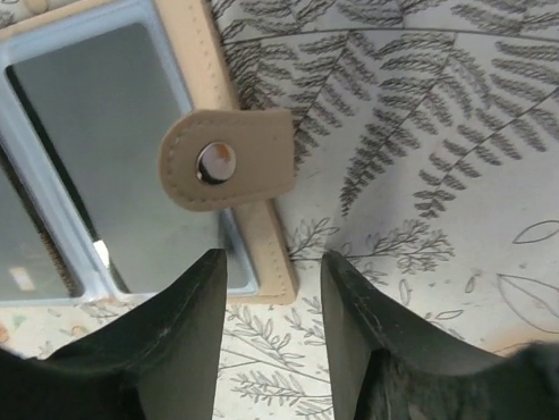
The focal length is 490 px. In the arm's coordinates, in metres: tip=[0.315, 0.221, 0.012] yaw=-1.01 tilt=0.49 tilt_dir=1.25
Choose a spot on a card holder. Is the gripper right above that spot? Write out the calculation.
Card holder: at (75, 160)
Where the gripper would land: (278, 252)
Error right in the picture ≈ -0.064 m
Error up in the picture ≈ 0.025 m
Picture right, in the arm's axes = (cos(yaw), sin(yaw)) = (cos(-1.01), sin(-1.01)) = (0.532, -0.847)
Picture up, in the arm's axes = (-sin(yaw), cos(yaw)) = (0.847, 0.532)
Move = error right × picture right + error up × picture up = -0.064 × (0.532, -0.847) + 0.025 × (0.847, 0.532) = (-0.013, 0.068) m
Goal = tip + move = (0.315, 0.221) + (-0.013, 0.068) = (0.302, 0.289) m
Distance to move = √((-0.013)² + 0.068²) = 0.069 m
Lined up (within 0.02 m)? 0.069 ≥ 0.02, so no
